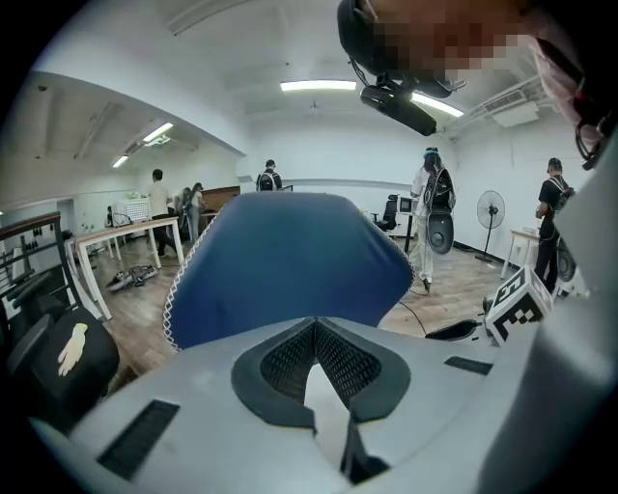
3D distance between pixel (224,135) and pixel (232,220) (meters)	3.0
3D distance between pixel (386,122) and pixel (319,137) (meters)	1.7
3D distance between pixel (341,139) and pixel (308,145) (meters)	0.8
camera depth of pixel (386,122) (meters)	2.6
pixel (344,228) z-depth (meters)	0.3
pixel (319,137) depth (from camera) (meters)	2.9
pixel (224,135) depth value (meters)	2.0
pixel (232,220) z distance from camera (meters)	0.2
